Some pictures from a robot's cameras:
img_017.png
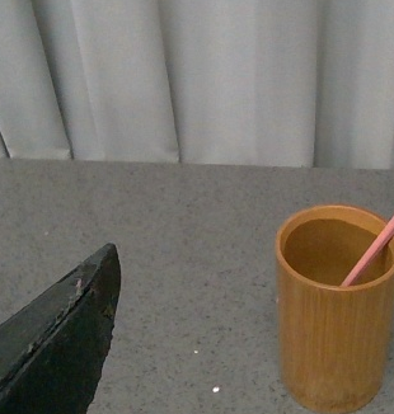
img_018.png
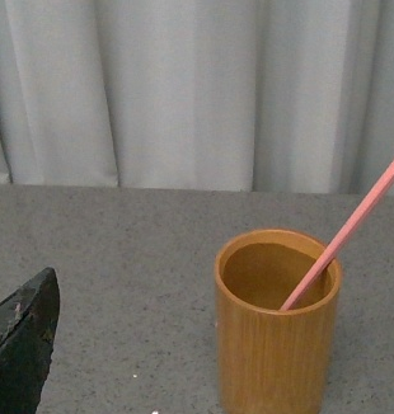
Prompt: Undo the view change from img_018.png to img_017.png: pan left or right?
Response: Right.

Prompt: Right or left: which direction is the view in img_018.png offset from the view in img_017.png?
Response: Right.

